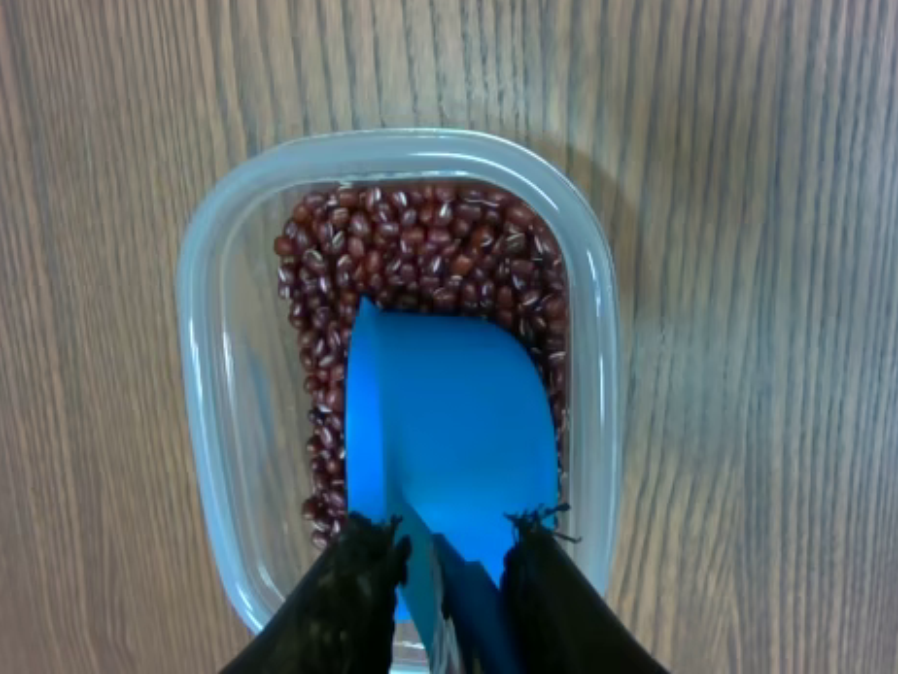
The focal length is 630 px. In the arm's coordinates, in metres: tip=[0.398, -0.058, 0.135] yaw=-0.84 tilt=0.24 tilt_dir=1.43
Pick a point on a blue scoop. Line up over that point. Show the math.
Blue scoop: pixel (449, 432)
Going straight down, the gripper lands at: (499, 408)
Error right in the image ~ -0.011 m
Error up in the image ~ -0.003 m
Image right, in the arm's axes = (cos(yaw), sin(yaw)) = (cos(-0.84), sin(-0.84)) = (0.667, -0.745)
Image up, in the arm's axes = (-sin(yaw), cos(yaw)) = (0.745, 0.667)
Move = error right * image right + error up * image up = -0.011 * (0.667, -0.745) + (-0.003) * (0.745, 0.667) = (-0.010, 0.006) m
Goal = tip + move = (0.398, -0.058) + (-0.010, 0.006) = (0.388, -0.052) m
Distance to move = sqrt((-0.010)**2 + 0.006**2) = 0.012 m
Lined up before moving (within 0.02 m)? 0.012 < 0.02, so yes
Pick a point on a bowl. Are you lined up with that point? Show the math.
Bowl: pixel (251, 428)
Going straight down, the gripper lands at: (499, 408)
Error right in the image ~ -0.078 m
Error up in the image ~ -0.021 m
Image right, in the arm's axes = (cos(yaw), sin(yaw)) = (cos(-0.84), sin(-0.84)) = (0.667, -0.745)
Image up, in the arm's axes = (-sin(yaw), cos(yaw)) = (0.745, 0.667)
Move = error right * image right + error up * image up = -0.078 * (0.667, -0.745) + (-0.021) * (0.745, 0.667) = (-0.068, 0.044) m
Goal = tip + move = (0.398, -0.058) + (-0.068, 0.044) = (0.330, -0.014) m
Distance to move = sqrt((-0.068)**2 + 0.044**2) = 0.081 m
Lined up (within 0.02 m)? 0.081 >= 0.02, so no
